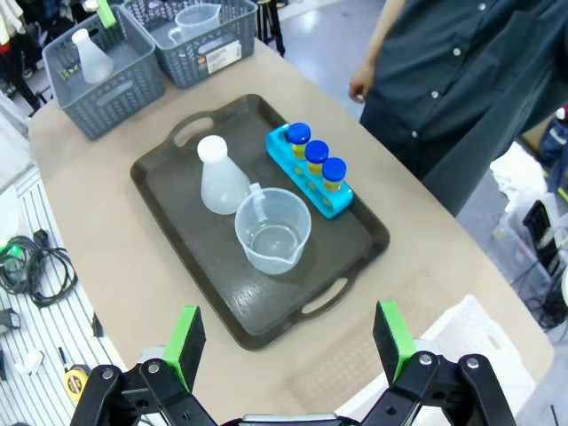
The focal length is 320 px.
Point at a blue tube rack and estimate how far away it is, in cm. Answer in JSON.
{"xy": [330, 203], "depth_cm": 48.2}
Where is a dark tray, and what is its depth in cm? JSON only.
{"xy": [259, 305], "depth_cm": 47.2}
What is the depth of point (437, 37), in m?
0.468
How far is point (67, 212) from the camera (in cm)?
53.0
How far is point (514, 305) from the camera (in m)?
0.467
